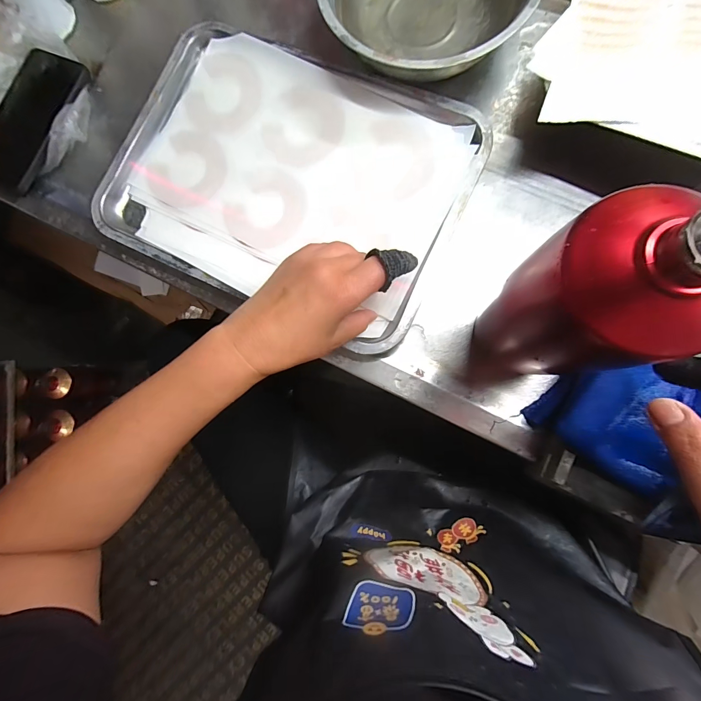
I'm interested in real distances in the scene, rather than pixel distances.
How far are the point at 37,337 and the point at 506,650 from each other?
1.61m

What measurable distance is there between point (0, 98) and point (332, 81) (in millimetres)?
374

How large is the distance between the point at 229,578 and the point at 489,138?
110.7 cm

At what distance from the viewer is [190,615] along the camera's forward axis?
93.4cm

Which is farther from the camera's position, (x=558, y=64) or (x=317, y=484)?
(x=317, y=484)

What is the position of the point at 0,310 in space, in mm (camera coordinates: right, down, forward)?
(-1162, -134, 1142)

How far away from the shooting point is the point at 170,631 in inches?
37.74

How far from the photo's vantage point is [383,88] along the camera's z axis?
340 millimetres

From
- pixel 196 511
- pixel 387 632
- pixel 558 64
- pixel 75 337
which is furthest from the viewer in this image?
pixel 75 337

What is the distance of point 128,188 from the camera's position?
362 millimetres

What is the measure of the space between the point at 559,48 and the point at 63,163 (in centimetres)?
50.2

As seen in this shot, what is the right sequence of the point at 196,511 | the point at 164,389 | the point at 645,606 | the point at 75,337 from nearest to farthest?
the point at 164,389 → the point at 645,606 → the point at 196,511 → the point at 75,337

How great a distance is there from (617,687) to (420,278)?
0.940 feet

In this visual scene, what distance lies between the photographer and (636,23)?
28.6 centimetres

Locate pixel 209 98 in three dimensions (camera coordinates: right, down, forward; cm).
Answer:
(-14.9, -26.7, 36.4)

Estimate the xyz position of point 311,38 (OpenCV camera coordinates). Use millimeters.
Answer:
(-41, -335, 368)

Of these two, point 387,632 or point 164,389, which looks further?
point 164,389

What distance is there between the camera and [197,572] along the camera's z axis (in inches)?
37.01

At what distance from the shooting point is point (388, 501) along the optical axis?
33.7 cm

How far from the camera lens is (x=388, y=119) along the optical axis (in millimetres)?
341

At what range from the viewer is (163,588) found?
93.9 cm

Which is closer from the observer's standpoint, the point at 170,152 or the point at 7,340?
the point at 170,152

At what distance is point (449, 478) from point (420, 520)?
12.2 centimetres
